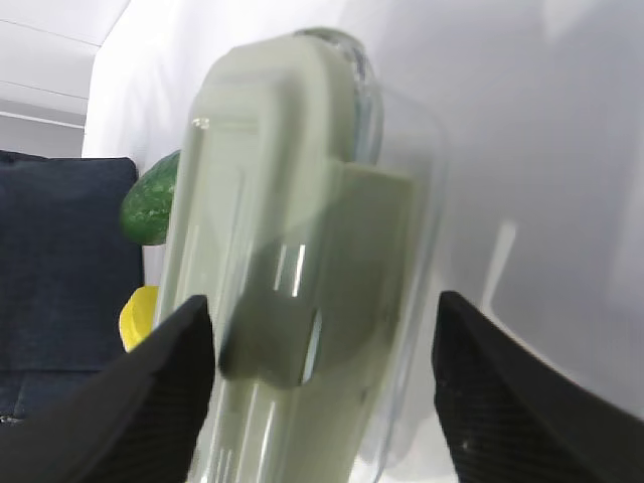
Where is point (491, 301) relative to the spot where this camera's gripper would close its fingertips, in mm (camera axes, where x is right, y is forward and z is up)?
(46, 10, 5)

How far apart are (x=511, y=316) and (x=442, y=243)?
0.105ft

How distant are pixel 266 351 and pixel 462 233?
6.6cm

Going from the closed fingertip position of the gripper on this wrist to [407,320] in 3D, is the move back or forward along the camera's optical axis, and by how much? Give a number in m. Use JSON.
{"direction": "forward", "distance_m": 0.037}

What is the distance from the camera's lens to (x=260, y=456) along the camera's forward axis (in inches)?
4.50

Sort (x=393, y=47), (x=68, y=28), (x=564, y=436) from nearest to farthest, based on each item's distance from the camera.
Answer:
1. (x=564, y=436)
2. (x=393, y=47)
3. (x=68, y=28)

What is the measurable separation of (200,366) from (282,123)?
5.6 cm

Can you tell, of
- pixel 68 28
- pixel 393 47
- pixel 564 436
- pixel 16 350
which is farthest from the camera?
pixel 68 28

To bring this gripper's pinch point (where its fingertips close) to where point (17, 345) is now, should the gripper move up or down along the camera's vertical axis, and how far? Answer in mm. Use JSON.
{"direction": "down", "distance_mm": 67}

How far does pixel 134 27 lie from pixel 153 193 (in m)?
0.42

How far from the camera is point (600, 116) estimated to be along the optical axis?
0.11 meters

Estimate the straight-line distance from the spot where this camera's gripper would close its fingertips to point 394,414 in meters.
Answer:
0.06

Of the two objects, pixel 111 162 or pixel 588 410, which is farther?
pixel 111 162

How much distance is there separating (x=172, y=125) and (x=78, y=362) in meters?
0.21

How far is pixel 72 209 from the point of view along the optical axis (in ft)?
1.44

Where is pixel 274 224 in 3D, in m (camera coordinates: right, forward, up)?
(-0.011, 0.110, 0.000)

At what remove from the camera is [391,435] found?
160 millimetres

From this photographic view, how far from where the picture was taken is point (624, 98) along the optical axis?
10.6 centimetres

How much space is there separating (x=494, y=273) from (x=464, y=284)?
1.1 cm

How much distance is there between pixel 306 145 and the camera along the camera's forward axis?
4.20 inches

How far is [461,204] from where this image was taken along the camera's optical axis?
0.472 ft

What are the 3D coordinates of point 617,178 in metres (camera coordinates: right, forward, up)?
(0.062, 0.106, 0.009)

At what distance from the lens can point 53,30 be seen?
82.4 centimetres

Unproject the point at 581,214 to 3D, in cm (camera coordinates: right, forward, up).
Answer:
(5.8, 11.2, 0.2)

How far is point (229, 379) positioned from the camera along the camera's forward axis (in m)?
0.12

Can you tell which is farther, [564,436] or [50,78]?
[50,78]

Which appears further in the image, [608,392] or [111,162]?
[111,162]
